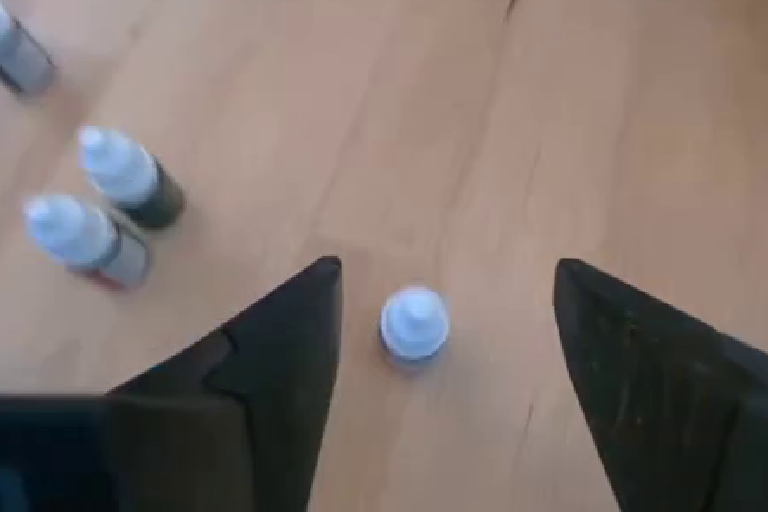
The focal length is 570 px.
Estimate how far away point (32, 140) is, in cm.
19.2
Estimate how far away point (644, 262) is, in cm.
17.9
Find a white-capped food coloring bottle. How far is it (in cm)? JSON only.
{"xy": [414, 320], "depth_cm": 12.8}
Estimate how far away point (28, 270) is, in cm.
17.2
